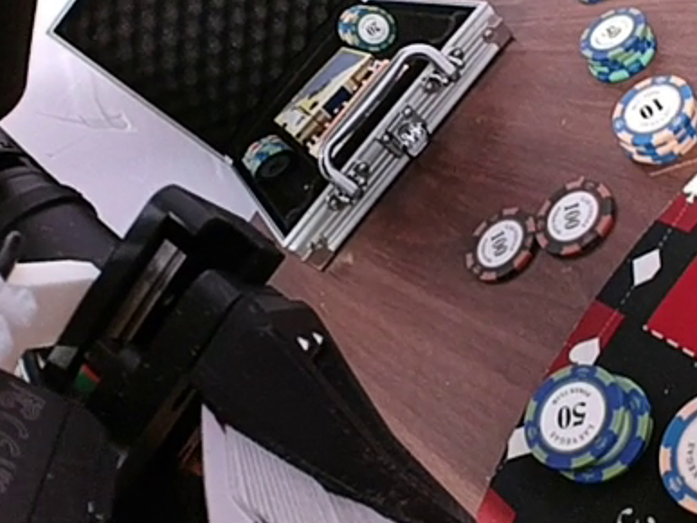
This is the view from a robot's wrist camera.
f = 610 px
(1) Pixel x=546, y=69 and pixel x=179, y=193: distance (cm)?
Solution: ~28.0 cm
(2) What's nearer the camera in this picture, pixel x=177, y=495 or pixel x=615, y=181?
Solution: pixel x=177, y=495
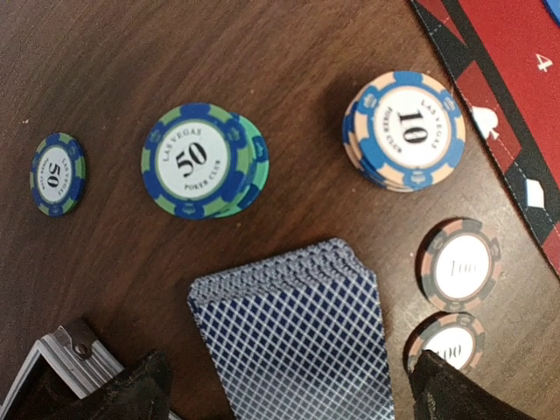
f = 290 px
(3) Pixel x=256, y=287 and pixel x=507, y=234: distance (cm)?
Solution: ~10.9 cm
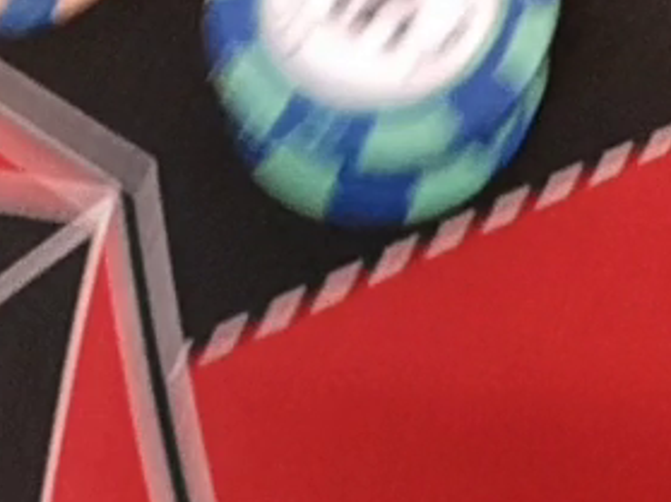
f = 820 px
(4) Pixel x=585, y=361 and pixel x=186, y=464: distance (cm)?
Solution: ~5.1 cm
